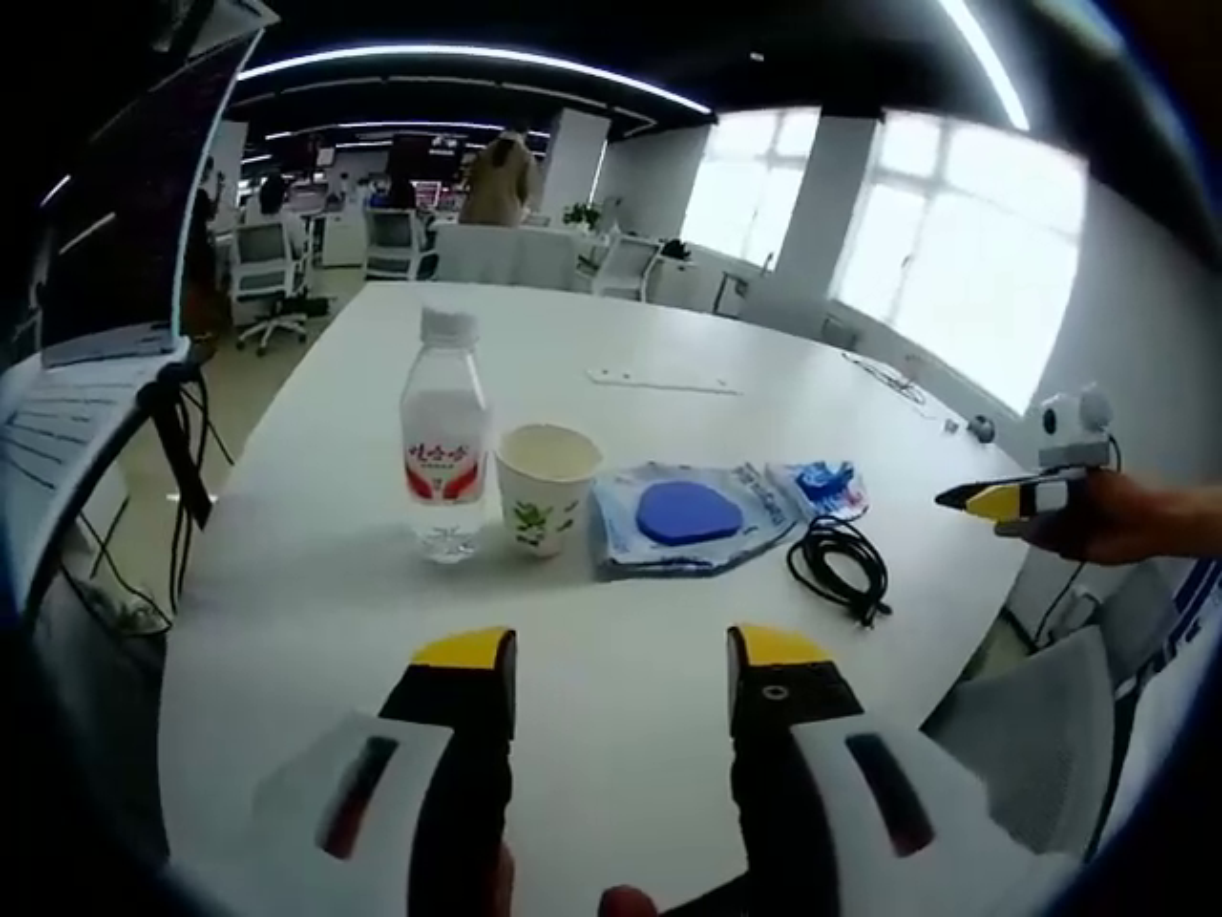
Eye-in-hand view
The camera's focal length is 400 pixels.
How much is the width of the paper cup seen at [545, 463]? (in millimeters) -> roughly 59 millimeters
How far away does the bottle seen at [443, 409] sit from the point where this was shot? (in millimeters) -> roughly 199 millimeters
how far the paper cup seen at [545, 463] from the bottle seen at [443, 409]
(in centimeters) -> roughly 10.5 centimeters
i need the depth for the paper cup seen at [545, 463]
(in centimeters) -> roughly 29.3 centimeters
